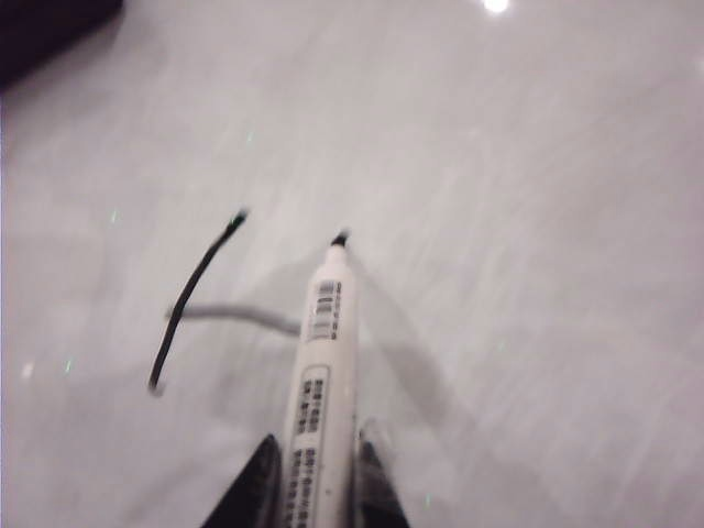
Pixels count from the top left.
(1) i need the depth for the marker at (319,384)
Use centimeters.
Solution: Approximately 10.4 centimeters.
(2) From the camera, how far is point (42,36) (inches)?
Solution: Roughly 6.1 inches from the viewpoint.
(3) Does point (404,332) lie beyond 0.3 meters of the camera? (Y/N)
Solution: N.
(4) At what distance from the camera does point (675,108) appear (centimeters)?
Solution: About 14.6 centimeters.
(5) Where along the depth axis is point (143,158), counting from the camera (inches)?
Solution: Roughly 6.8 inches from the viewpoint.
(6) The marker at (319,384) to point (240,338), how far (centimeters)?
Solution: The distance is about 8.6 centimeters.
